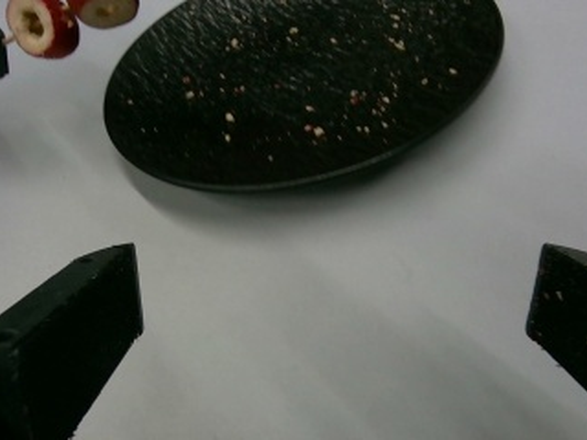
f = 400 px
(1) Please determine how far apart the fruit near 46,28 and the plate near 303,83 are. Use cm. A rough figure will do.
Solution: 12 cm
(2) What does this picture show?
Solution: A black plate scattered with small crumbs sits on a white surface, with red-skinned pieces of what looks like fruit at the top left and dark gripper fingers at the left and right edges.
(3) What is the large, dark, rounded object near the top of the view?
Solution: It is a black plate.
